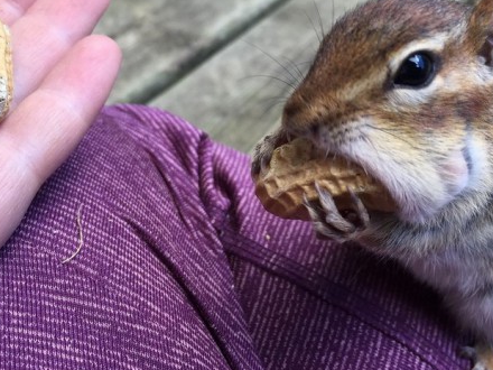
Is the peanut held in mouth at 312,172 more than 28 millimeters in width?

No

Where along the depth axis is the peanut held in mouth at 312,172, counting from the camera, in millimeters? Digits only.

233

